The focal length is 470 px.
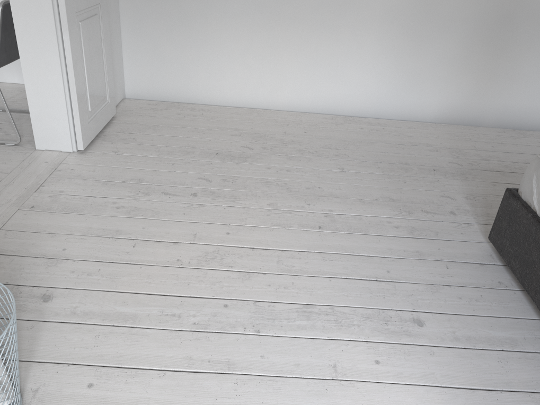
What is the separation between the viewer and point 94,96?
2.90 meters

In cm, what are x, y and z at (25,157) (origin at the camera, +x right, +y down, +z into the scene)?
(-140, -26, 269)

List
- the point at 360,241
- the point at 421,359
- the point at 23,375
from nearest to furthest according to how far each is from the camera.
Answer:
the point at 23,375, the point at 421,359, the point at 360,241

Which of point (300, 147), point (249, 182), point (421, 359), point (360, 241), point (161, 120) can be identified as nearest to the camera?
point (421, 359)

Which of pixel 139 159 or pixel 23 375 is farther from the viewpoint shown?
pixel 139 159

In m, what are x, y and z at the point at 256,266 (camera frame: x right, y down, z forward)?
(-0.06, 0.27, 1.99)

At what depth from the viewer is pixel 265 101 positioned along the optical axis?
150 inches

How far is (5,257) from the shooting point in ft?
6.24

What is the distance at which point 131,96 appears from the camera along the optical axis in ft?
12.4

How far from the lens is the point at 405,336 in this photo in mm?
1704

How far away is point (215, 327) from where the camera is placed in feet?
5.46

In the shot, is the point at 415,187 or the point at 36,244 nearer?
the point at 36,244

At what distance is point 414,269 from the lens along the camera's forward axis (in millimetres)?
2061

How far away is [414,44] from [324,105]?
0.82 meters

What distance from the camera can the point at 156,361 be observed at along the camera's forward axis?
1.52 metres

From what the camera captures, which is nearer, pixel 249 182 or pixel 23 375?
pixel 23 375

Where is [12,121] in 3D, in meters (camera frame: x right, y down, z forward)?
(-1.51, -0.47, 2.75)

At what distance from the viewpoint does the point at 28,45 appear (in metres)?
2.50

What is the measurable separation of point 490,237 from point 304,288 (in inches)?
39.0

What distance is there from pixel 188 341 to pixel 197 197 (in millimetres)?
989

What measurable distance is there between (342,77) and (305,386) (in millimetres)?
2754

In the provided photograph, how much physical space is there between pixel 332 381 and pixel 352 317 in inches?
12.5

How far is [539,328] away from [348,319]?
0.74 meters
